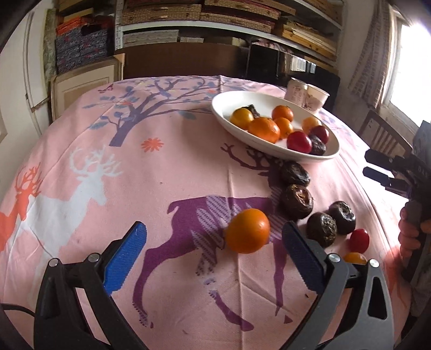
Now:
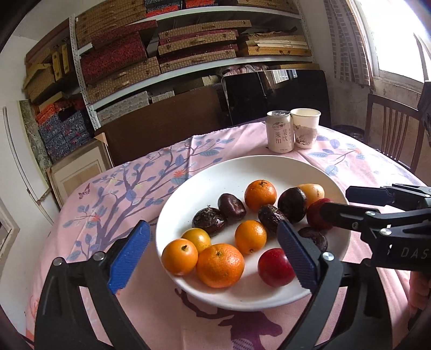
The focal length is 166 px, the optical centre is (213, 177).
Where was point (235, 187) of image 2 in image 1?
[261, 109]
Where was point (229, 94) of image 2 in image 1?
[250, 60]
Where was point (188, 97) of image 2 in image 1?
[214, 48]
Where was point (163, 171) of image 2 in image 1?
[197, 87]
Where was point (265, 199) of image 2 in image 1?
[287, 116]
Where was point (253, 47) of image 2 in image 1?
[288, 32]
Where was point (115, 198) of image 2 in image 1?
[150, 93]
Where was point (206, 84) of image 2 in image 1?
[233, 44]
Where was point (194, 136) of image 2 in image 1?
[221, 76]
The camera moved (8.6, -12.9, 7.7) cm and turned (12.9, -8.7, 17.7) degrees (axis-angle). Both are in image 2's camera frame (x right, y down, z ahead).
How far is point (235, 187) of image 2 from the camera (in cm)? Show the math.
Same point in image 1: (261, 109)
Lens distortion: too large to triangulate
Depth ≈ 28.2 cm
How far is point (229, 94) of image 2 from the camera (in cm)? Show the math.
Same point in image 1: (250, 60)
Lens distortion: too large to triangulate
Depth ≈ 96.7 cm
